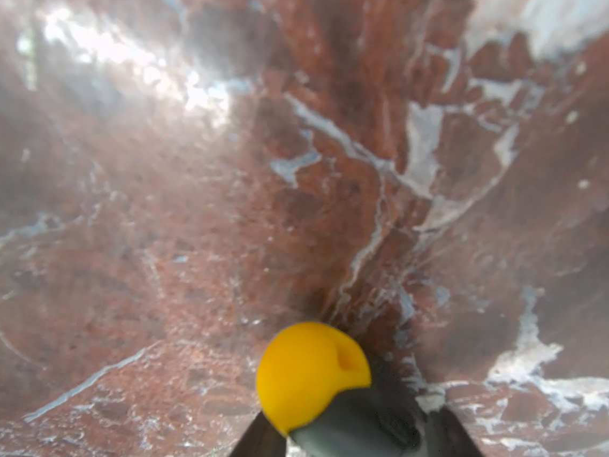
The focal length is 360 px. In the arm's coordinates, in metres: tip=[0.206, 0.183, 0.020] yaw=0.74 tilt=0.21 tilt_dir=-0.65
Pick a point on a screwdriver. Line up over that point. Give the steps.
Screwdriver: pixel (313, 376)
Spot straight below the gripper: (354, 367)
Gap right in the picture ≈ -0.009 m
Gap up in the picture ≈ 0.024 m (as if seen from straight overhead; perspective puts the point's pixel below the landing spot)
Picture right, in the arm's axes = (cos(yaw), sin(yaw)) = (cos(0.74), sin(0.74)) = (0.738, 0.674)
Picture up, in the arm's axes = (-sin(yaw), cos(yaw)) = (-0.674, 0.738)
Move = gap right × picture right + gap up × picture up = -0.009 × (0.738, 0.674) + 0.024 × (-0.674, 0.738) = (-0.023, 0.012) m
New position = tip + move = (0.206, 0.183) + (-0.023, 0.012) = (0.183, 0.195) m
Length of the move = √((-0.023)² + 0.012²) = 0.026 m
Lined up to begin with (within 0.02 m)? 0.026 ≥ 0.02, so no
